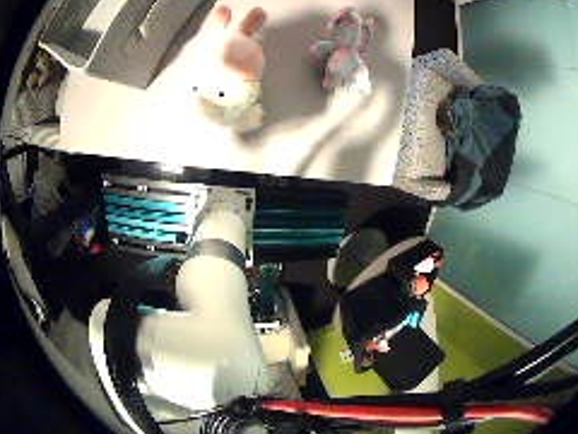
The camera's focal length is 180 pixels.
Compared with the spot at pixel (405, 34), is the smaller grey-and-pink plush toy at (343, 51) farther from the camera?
no

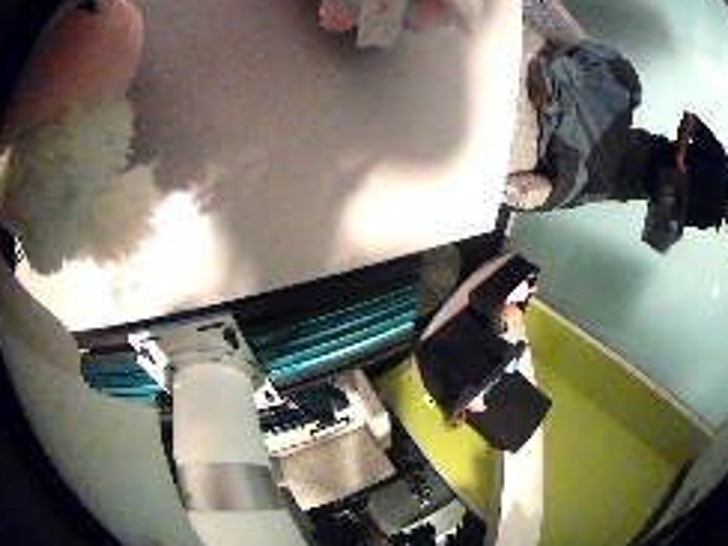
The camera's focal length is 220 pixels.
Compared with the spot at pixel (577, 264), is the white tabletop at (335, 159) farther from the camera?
no

